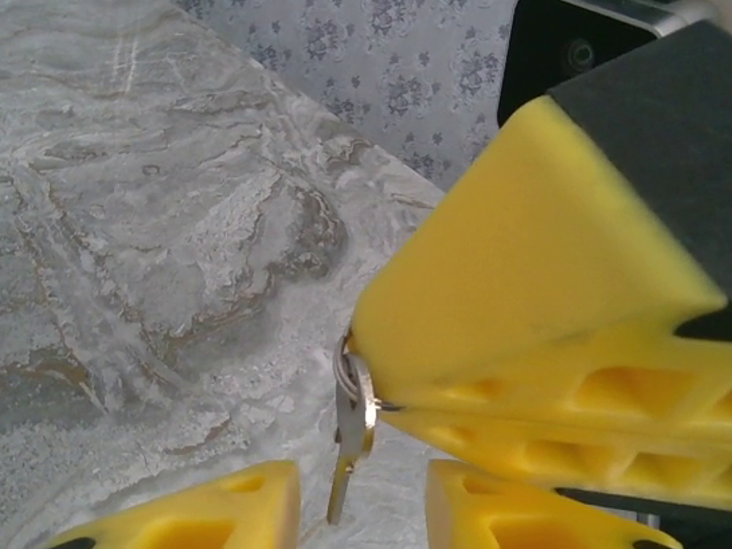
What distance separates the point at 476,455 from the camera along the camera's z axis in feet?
0.238

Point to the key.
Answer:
(351, 431)

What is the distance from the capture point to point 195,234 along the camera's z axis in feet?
1.213

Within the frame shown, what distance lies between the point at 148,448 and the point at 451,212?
0.248m

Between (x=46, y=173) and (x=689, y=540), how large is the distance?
49.2 centimetres

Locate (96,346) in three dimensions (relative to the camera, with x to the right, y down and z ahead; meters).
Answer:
(-0.149, 0.040, 0.284)

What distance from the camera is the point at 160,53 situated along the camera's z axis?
1.657 feet

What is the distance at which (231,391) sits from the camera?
11.91 inches

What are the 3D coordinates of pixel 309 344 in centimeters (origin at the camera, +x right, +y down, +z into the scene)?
(-3.8, 4.7, 35.0)

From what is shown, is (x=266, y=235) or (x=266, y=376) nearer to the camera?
(x=266, y=376)

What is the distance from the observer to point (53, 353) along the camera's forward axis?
0.889ft

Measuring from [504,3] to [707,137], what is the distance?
1.737 ft

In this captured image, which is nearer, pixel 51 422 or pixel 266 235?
pixel 51 422

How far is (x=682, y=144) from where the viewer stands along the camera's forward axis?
0.058 m

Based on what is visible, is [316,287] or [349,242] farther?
[349,242]

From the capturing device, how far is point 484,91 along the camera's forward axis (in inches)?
22.27

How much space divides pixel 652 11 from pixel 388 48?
50.8 centimetres

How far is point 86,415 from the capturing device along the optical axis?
0.847 ft
